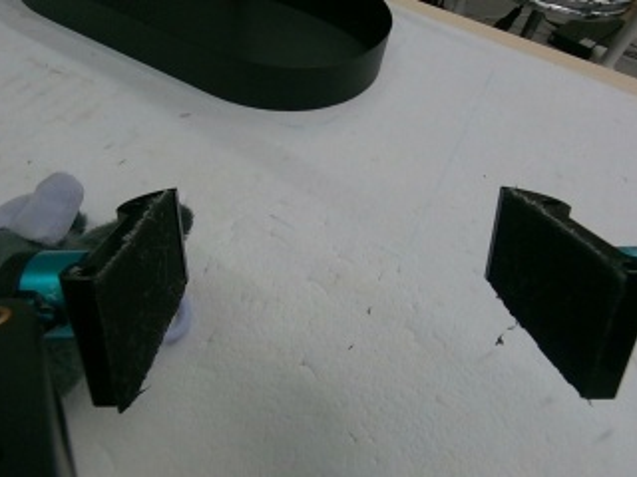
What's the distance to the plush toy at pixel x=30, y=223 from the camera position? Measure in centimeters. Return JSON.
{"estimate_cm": 12.3}

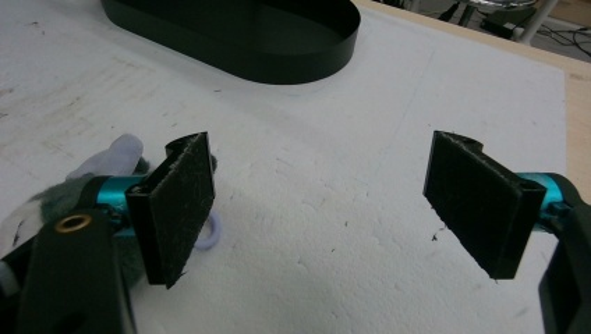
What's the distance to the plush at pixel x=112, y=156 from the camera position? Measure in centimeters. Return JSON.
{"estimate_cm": 12.9}

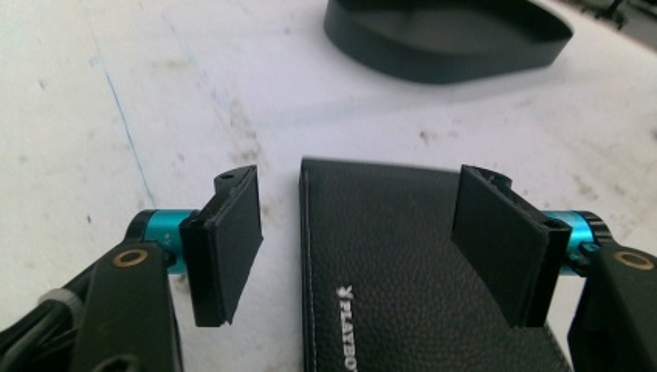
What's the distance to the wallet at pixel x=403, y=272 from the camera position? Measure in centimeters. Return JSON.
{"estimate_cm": 14.2}

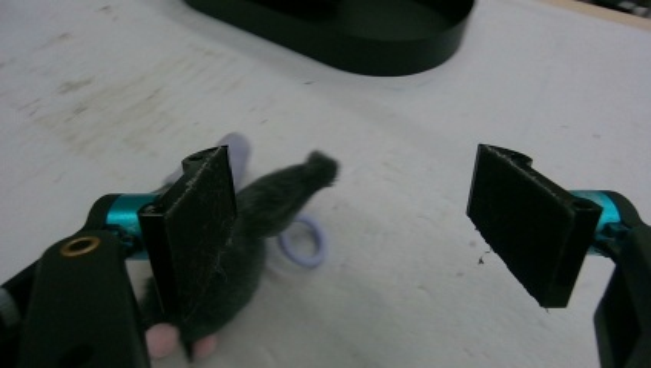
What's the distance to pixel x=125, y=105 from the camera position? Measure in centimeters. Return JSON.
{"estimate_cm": 22.9}

